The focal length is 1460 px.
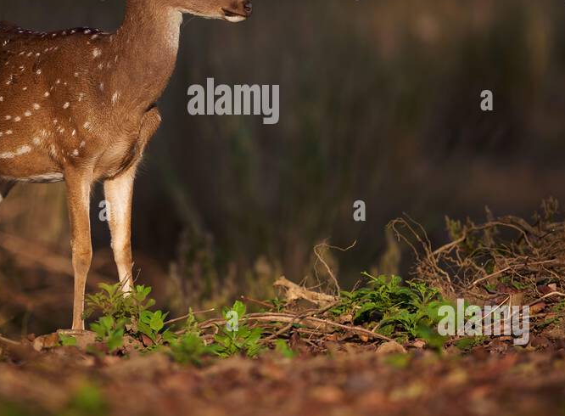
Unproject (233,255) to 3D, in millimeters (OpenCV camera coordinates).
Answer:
(-366, 359, 10998)

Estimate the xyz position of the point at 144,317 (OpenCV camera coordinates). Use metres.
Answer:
(-0.61, 0.49, 6.53)

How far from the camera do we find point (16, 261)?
32.8ft

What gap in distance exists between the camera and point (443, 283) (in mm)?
6688

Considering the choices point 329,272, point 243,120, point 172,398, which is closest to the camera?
point 172,398

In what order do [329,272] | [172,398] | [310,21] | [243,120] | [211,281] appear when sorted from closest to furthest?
[172,398] < [329,272] < [211,281] < [243,120] < [310,21]

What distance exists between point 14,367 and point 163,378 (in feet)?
2.15

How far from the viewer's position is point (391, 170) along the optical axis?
12.1 metres

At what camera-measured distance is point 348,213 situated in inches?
439

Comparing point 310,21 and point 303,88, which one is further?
point 310,21

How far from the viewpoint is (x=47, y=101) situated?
7.51m

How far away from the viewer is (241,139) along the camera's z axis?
11.3 m

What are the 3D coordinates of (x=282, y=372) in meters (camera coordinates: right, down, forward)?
(0.00, 0.63, 5.69)

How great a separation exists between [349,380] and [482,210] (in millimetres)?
7883

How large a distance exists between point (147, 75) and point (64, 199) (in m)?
4.00

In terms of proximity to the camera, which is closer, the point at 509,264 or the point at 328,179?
the point at 509,264

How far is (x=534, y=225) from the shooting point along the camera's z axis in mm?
7162

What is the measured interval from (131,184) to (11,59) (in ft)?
3.12

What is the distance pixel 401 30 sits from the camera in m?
15.5

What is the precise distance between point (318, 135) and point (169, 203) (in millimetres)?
1831

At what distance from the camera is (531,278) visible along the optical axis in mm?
6720

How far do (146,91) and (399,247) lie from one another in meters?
3.17

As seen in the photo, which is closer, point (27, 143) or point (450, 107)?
point (27, 143)
